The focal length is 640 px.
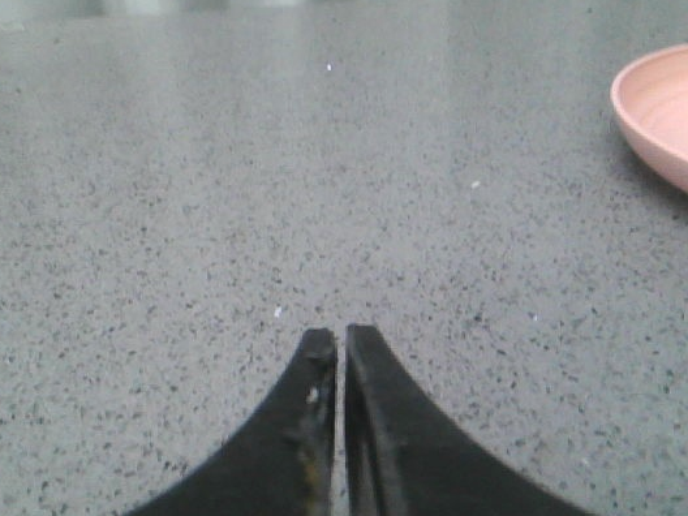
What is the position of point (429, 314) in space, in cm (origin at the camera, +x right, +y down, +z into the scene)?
(2.9, 1.9, 22.2)

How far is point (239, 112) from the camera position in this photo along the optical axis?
394mm

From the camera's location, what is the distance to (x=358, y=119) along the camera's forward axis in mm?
372

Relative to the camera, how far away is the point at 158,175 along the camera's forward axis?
0.328 metres

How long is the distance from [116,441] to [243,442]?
126 mm

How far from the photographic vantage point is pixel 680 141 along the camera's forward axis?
30.7 cm

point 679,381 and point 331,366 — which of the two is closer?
point 331,366

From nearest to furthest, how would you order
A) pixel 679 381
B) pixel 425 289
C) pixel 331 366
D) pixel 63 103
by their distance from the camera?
1. pixel 331 366
2. pixel 679 381
3. pixel 425 289
4. pixel 63 103

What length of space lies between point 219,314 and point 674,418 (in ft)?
0.474

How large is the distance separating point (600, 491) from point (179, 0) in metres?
0.630

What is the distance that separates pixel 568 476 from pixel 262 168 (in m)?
0.211

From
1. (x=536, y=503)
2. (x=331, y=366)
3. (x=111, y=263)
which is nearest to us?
(x=536, y=503)

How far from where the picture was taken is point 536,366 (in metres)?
0.199

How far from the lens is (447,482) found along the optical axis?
2.63 inches

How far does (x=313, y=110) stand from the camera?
0.389 meters

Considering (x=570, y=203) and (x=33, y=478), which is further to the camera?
(x=570, y=203)

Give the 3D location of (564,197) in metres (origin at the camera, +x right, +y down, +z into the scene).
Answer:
(0.096, -0.026, 0.280)

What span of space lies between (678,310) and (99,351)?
0.192 metres

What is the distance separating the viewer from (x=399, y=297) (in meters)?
0.231

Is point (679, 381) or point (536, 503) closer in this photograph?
point (536, 503)

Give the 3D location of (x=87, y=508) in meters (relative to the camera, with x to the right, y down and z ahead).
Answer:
(-0.065, 0.064, 0.169)

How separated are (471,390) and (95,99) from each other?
350 mm

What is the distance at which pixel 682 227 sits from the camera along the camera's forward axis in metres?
0.255
